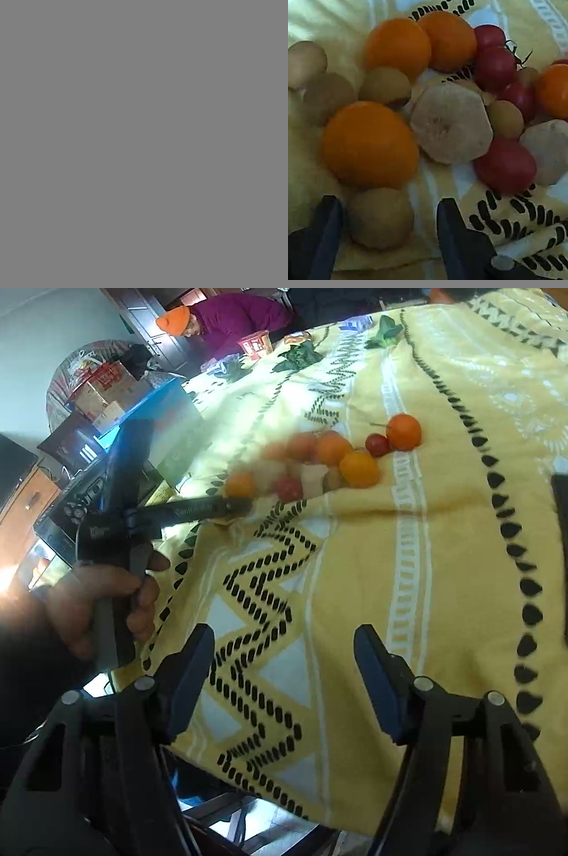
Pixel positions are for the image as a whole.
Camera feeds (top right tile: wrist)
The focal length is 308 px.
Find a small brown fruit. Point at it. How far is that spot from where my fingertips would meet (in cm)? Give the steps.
Where the fingertips would meet: pixel (392, 208), depth ~ 13.1 cm
Small brown fruit: pixel (381, 217), depth ~ 10.7 cm
Ahead = object depth - fingertip depth = 10.7 - 13.1 = -2.4 cm
Right of the fingertips ~ -0.4 cm
Down from the fingertips ~ -0.3 cm
Total distance = sqrt(ahead**2 + right**2 + down**2) = sqrt((-2.4)**2 + (-0.4)**2 + (-0.3)**2) = 2.5 cm
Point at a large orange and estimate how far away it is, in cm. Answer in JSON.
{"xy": [369, 144], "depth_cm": 11.2}
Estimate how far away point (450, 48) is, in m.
0.175
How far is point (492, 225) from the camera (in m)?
0.126
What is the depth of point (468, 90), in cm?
13.8
